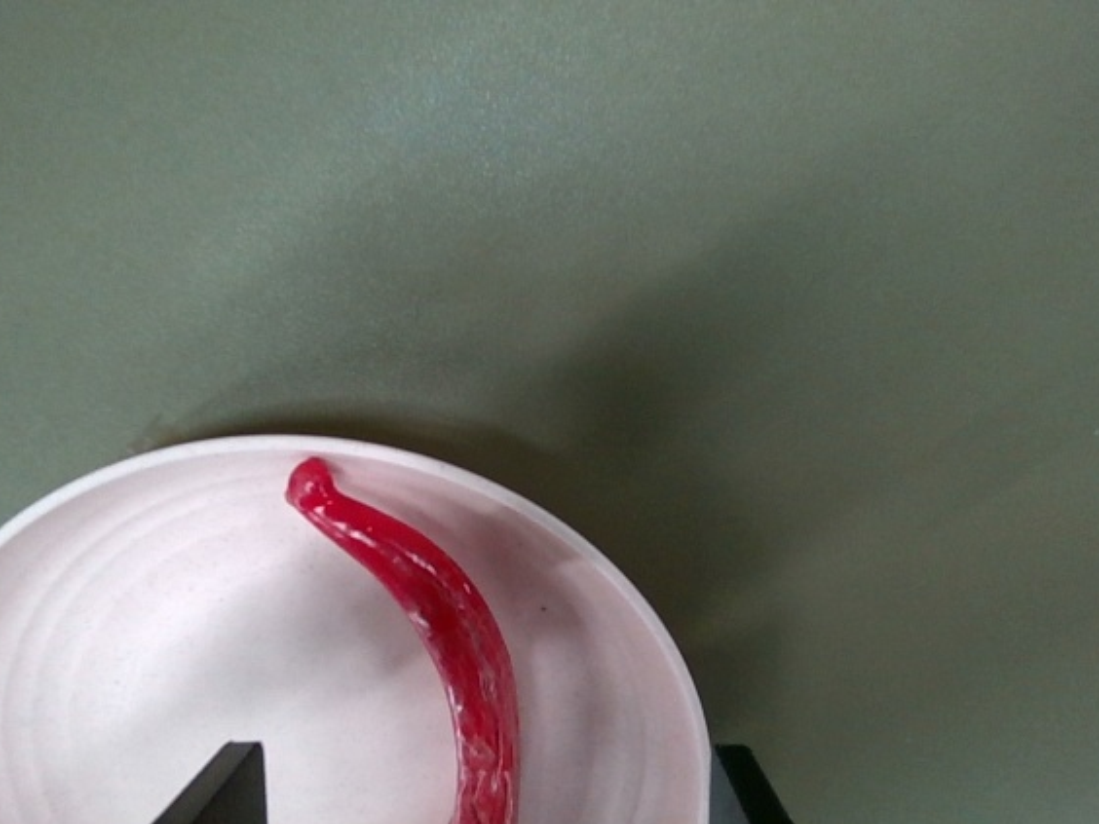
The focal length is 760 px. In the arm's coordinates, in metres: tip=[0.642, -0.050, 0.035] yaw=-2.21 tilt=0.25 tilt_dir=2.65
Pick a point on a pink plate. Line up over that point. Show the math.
Pink plate: pixel (86, 624)
Where the gripper would land: (492, 703)
Error right in the image ≈ -0.101 m
Error up in the image ≈ 0.018 m
Image right, in the arm's axes = (cos(yaw), sin(yaw)) = (cos(-2.21), sin(-2.21)) = (-0.597, -0.803)
Image up, in the arm's axes = (-sin(yaw), cos(yaw)) = (0.803, -0.597)
Move = error right * image right + error up * image up = -0.101 * (-0.597, -0.803) + 0.018 * (0.803, -0.597) = (0.075, 0.070) m
New position = tip + move = (0.642, -0.050) + (0.075, 0.070) = (0.717, 0.020) m
Length of the move = sqrt(0.075^2 + 0.070^2) = 0.103 m
Lined up to begin with (within 0.02 m)? 0.103 >= 0.02, so no
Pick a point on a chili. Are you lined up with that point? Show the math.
Chili: pixel (480, 686)
Where the gripper would land: (492, 703)
Error right in the image ≈ -0.002 m
Error up in the image ≈ 0.005 m
Image right, in the arm's axes = (cos(yaw), sin(yaw)) = (cos(-2.21), sin(-2.21)) = (-0.597, -0.803)
Image up, in the arm's axes = (-sin(yaw), cos(yaw)) = (0.803, -0.597)
Move = error right * image right + error up * image up = -0.002 * (-0.597, -0.803) + 0.005 * (0.803, -0.597) = (0.005, -0.001) m
New position = tip + move = (0.642, -0.050) + (0.005, -0.001) = (0.647, -0.051) m
Length of the move = sqrt(0.005^2 + (-0.001)^2) = 0.005 m
Lined up (within 0.02 m)? 0.005 < 0.02, so yes
